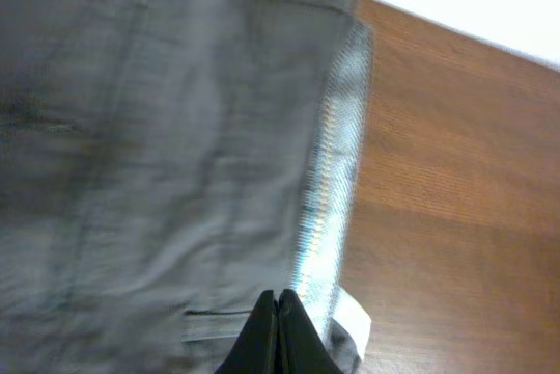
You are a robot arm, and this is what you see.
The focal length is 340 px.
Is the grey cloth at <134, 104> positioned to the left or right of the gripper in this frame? left
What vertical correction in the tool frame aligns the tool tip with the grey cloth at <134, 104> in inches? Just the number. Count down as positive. -1.2
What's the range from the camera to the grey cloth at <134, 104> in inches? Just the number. 7.3
